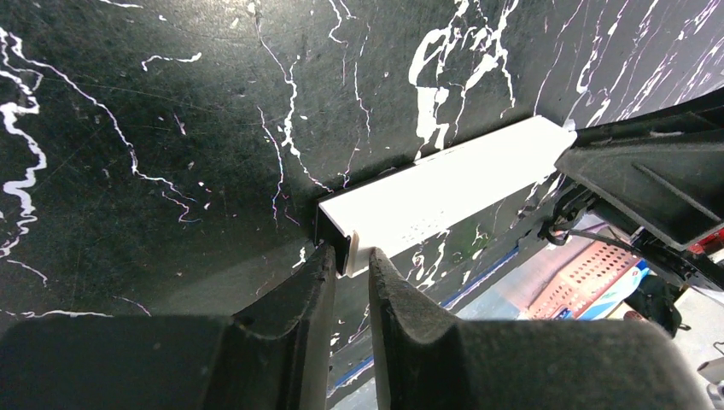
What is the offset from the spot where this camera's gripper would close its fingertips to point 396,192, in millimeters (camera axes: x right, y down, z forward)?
(19, -24, 3)

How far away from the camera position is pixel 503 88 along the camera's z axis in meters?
0.177

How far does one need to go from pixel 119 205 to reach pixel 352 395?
13.36 inches

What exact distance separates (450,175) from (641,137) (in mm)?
118

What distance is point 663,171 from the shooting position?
18.8 centimetres

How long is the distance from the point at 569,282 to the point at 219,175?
78.4cm

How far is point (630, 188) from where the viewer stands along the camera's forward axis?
19.8cm

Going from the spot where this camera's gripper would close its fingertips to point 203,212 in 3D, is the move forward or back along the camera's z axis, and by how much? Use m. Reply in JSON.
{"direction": "back", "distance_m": 0.033}

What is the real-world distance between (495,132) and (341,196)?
10.2 cm

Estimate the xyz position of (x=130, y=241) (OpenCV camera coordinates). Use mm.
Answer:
(-66, 10, 107)

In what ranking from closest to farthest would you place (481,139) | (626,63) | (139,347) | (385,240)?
(139,347) → (385,240) → (481,139) → (626,63)

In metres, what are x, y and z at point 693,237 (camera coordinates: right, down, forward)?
(0.179, 0.016, 0.193)

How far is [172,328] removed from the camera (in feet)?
0.109

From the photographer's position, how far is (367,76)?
12.2 cm

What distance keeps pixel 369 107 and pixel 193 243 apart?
0.250 ft

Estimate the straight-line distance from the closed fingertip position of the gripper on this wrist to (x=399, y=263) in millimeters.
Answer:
93

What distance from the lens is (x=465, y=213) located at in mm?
176

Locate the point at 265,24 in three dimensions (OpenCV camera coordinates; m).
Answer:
(-0.022, -0.046, 0.091)

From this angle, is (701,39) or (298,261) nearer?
(298,261)

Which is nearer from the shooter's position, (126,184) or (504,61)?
(126,184)

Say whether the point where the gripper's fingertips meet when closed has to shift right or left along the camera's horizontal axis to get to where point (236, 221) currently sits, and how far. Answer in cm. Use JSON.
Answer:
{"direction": "left", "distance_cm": 3.9}

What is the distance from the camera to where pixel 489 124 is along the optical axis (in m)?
0.191

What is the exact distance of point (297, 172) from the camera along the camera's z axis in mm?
130

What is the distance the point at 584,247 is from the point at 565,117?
632 millimetres

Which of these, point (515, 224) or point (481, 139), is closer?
point (481, 139)

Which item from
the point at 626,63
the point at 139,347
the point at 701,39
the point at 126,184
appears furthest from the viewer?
the point at 701,39

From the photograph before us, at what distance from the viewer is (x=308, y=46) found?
0.102m
